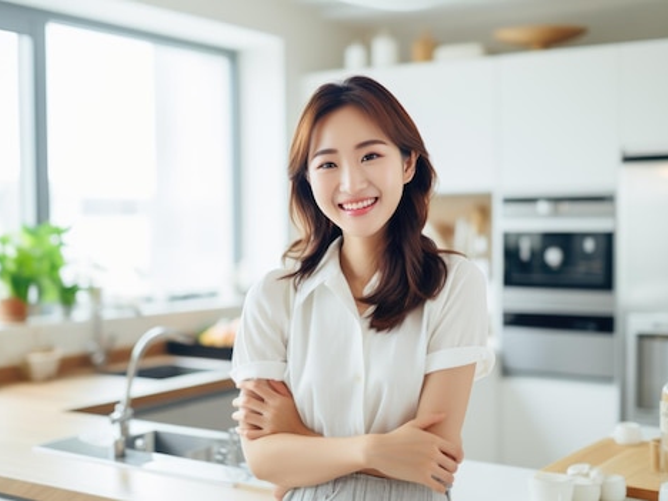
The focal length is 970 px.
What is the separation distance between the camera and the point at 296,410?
1.50 m

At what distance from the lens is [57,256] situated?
3.78 metres

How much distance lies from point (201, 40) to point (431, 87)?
1.18m

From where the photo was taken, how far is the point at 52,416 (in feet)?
9.79

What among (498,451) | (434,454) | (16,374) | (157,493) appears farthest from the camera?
(498,451)

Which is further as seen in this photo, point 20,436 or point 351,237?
point 20,436

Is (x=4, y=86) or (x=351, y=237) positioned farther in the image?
(x=4, y=86)

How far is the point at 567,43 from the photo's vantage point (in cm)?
477

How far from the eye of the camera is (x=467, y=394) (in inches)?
57.4

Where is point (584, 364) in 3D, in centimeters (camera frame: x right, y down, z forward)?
(111, 50, 430)

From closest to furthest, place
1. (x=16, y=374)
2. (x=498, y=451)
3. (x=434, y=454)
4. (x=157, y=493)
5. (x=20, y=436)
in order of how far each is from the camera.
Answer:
1. (x=434, y=454)
2. (x=157, y=493)
3. (x=20, y=436)
4. (x=16, y=374)
5. (x=498, y=451)

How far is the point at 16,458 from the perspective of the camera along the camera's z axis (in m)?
2.38

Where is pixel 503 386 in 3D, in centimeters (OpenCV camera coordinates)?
(77, 62, 444)

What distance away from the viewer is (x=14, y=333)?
366 centimetres

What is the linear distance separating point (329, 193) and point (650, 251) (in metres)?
2.93

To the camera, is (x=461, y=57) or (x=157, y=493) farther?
(x=461, y=57)

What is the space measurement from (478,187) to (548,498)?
2.95 meters

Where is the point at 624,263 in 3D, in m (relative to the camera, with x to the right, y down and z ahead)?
(1.24, 0.05, 4.14)

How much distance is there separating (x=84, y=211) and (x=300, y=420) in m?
3.01

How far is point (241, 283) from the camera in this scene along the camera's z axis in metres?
4.82

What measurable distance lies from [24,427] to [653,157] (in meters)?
2.79

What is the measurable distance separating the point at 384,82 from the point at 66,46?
155 centimetres

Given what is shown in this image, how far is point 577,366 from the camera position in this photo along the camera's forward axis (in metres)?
4.32
